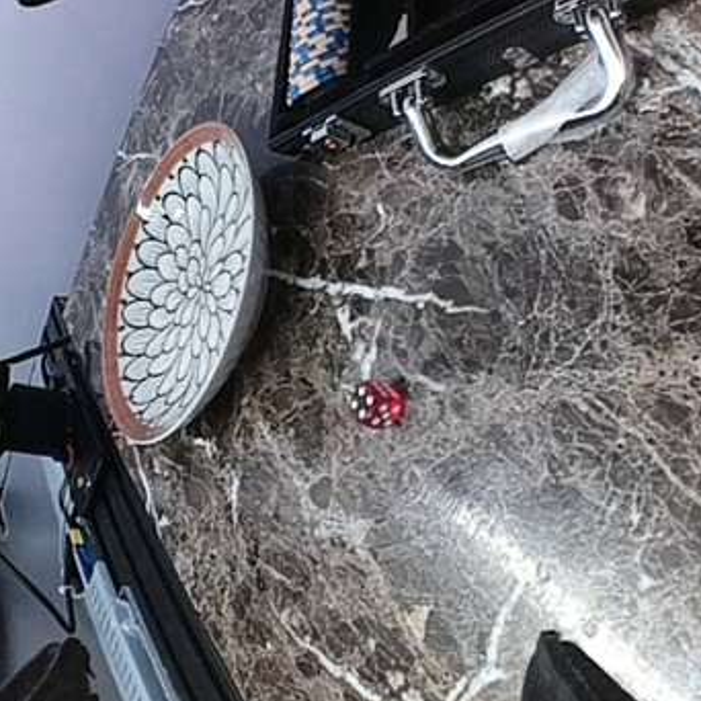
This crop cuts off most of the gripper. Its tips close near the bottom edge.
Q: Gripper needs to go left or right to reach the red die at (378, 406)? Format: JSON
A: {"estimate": "right"}
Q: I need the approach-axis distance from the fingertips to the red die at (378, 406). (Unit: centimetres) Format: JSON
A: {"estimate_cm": 18}
